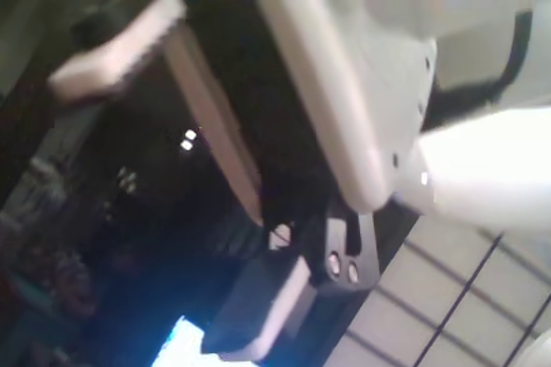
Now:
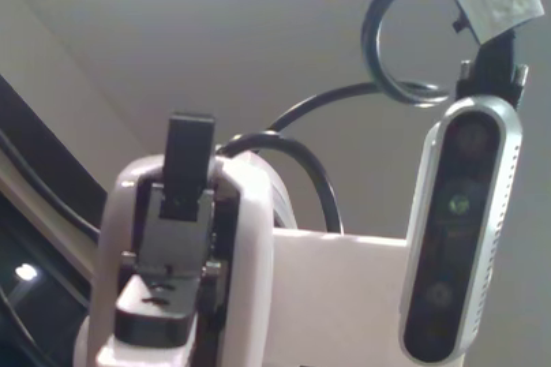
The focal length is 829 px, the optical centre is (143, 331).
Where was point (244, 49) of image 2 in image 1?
out of view
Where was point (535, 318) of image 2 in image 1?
out of view
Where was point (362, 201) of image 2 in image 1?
out of view
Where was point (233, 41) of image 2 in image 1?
out of view
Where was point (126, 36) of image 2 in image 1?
out of view
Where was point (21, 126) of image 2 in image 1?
out of view
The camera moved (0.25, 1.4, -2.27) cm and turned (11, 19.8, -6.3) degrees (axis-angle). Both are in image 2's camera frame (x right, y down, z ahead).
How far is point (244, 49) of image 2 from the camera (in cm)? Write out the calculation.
In image 1: out of view, so can't triangulate
Estimated depth ≈ 213.9 cm
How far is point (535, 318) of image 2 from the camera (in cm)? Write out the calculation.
In image 1: out of view, so can't triangulate
Estimated depth ≈ 234.4 cm
